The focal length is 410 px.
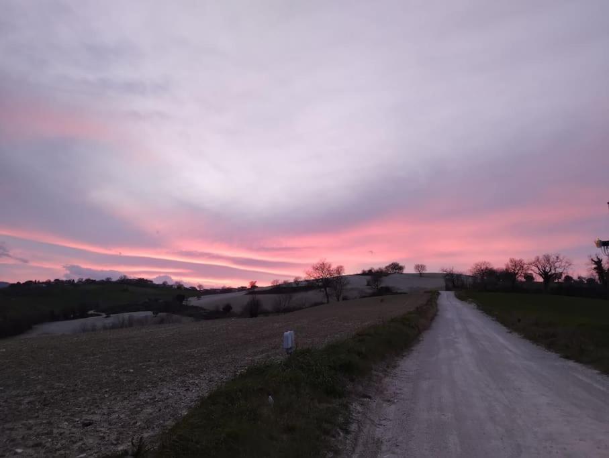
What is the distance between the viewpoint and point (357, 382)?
12930mm

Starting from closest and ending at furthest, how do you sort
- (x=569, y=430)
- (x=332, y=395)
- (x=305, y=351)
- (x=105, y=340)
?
(x=569, y=430) < (x=332, y=395) < (x=305, y=351) < (x=105, y=340)

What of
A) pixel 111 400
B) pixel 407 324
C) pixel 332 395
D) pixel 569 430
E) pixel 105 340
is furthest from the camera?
pixel 105 340

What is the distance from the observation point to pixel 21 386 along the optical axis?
55.5ft

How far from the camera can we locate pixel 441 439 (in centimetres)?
814

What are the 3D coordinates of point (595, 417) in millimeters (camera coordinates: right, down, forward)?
(6597, 4281, 9344)

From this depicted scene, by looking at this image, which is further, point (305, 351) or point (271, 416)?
point (305, 351)

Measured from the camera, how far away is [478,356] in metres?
18.9

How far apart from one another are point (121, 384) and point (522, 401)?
1408 cm

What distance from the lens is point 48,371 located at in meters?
21.0

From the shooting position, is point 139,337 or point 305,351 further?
point 139,337

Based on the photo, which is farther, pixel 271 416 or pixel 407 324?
pixel 407 324

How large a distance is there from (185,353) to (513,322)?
27.4 m

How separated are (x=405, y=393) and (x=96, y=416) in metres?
8.75

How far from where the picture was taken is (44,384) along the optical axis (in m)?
17.2

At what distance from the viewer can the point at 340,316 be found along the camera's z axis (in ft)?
189

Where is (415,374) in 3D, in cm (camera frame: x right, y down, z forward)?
(410, 536, 1516)

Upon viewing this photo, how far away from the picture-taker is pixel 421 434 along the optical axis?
849 centimetres

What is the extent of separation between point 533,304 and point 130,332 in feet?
223

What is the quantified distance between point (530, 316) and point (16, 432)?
44.8 meters

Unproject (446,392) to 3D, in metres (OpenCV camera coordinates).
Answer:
(4.16, 4.81, 12.08)

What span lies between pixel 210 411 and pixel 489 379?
9.55 metres

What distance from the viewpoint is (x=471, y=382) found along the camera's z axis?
525 inches
